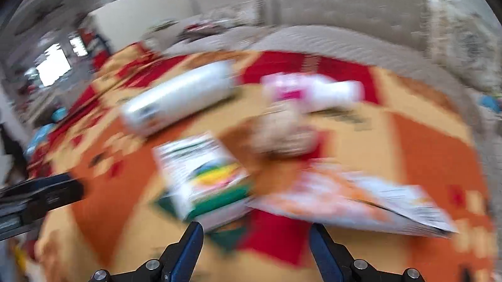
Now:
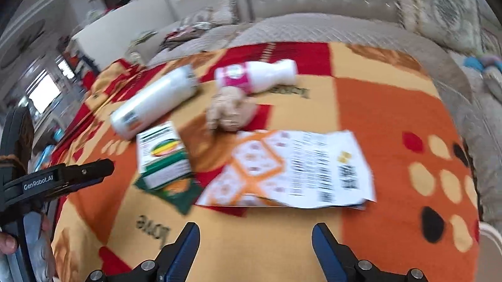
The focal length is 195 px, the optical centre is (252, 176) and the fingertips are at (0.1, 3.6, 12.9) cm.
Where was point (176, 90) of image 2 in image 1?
[207, 89]
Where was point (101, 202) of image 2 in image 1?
[104, 210]
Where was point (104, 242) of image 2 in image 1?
[105, 263]
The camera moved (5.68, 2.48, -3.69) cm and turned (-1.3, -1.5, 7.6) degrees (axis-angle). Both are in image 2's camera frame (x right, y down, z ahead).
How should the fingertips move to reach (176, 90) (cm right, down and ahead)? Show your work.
Match in image 1: (207, 89)
Lens distortion: too large to triangulate
Depth ≈ 27.8 cm
Right of the camera ≈ -12.5 cm
Down from the camera ≈ -14.1 cm
Offset = (right, down, depth) - fingertips = (-12.5, -14.1, 27.8) - (0.1, 3.6, 12.9) = (-12.6, -17.7, 14.9) cm
Between the fingers? no
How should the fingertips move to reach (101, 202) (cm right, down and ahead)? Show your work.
Match in image 1: (104, 210)
Lens distortion: too large to triangulate
Depth ≈ 23.2 cm
Right of the camera ≈ -23.5 cm
Down from the camera ≈ 4.1 cm
Offset = (right, down, depth) - fingertips = (-23.5, 4.1, 23.2) - (0.1, 3.6, 12.9) = (-23.6, 0.5, 10.3) cm
Between the fingers? no
